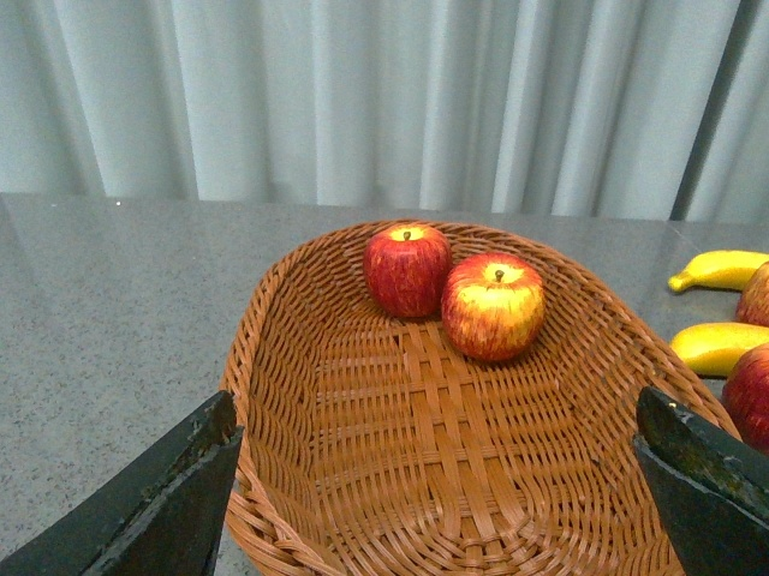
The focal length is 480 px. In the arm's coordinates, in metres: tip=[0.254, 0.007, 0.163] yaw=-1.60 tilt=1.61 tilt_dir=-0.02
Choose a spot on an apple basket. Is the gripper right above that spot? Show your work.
Apple basket: pixel (258, 349)
Spot straight below the gripper: below the image
Error right in the image ≈ -0.076 m
Error up in the image ≈ 0.144 m
Image right, in the arm's axes = (cos(yaw), sin(yaw)) = (cos(-1.60), sin(-1.60)) = (-0.029, -1.000)
Image up, in the arm's axes = (-sin(yaw), cos(yaw)) = (1.000, -0.029)
Move = error right × image right + error up × image up = -0.076 × (-0.029, -1.000) + 0.144 × (1.000, -0.029) = (0.146, 0.072) m
Goal = tip + move = (0.254, 0.007) + (0.146, 0.072) = (0.400, 0.079) m
Length of the move = √(0.146² + 0.072²) = 0.163 m
Lined up (within 0.02 m)? 0.163 ≥ 0.02, so no
